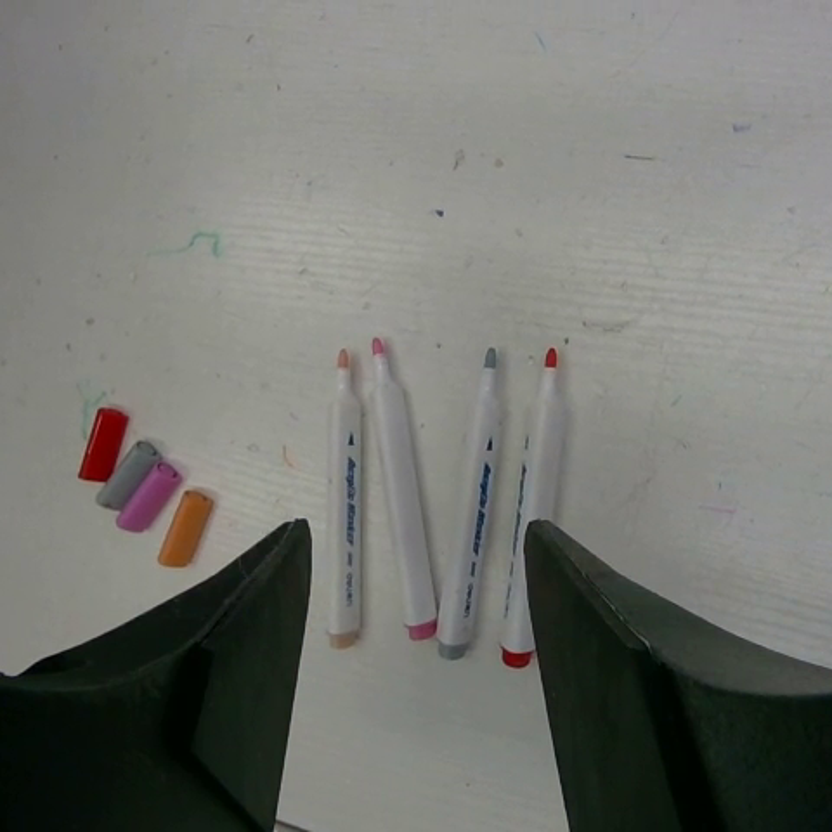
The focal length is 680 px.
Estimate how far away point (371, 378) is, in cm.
25.9
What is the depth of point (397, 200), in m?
0.254
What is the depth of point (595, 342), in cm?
23.6
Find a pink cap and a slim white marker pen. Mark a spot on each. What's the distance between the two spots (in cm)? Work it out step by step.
Pink cap: at (156, 489), depth ≈ 27.7 cm
Slim white marker pen: at (465, 571), depth ≈ 24.7 cm
Difference across the image ≈ 12.7 cm
Depth difference = 27.7 - 24.7 = 3.0 cm
Distance = √(difference across the image² + depth difference²) = √(12.7² + 3.0²) = 13.0 cm
